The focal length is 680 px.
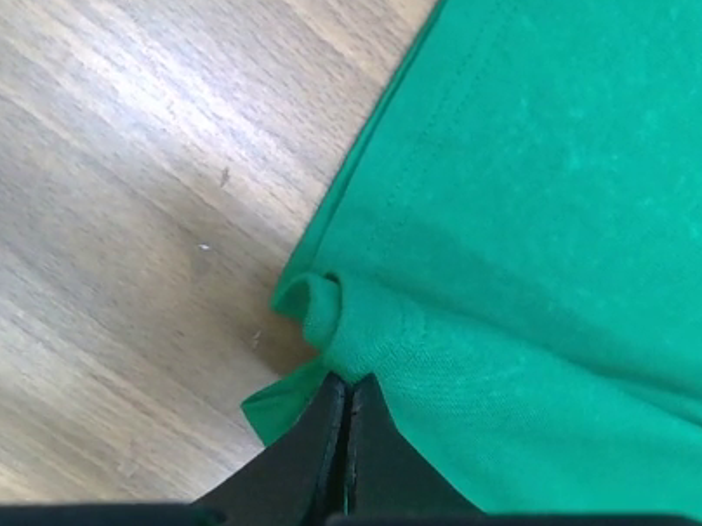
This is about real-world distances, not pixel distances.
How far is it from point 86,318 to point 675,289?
0.19 metres

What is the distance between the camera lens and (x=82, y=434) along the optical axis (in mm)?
192

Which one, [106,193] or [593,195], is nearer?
[106,193]

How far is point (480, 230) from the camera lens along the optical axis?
21.3cm

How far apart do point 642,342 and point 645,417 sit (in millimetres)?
26

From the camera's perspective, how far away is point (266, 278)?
0.20 meters

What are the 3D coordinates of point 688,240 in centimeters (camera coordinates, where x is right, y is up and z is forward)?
(11.7, 0.8, 23.1)

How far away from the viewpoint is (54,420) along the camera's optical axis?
18.9 cm

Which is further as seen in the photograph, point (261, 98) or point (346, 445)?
point (261, 98)

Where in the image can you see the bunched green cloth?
(636, 193)

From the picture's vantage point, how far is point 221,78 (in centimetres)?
19.1

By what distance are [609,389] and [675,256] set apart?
0.05 metres

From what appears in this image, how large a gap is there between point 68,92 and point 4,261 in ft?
0.15

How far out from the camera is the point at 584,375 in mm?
223

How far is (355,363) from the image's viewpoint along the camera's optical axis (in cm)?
19.0

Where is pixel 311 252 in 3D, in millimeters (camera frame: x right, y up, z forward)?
(-11, 3, 201)

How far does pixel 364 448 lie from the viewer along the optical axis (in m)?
0.10

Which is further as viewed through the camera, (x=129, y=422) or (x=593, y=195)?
(x=593, y=195)
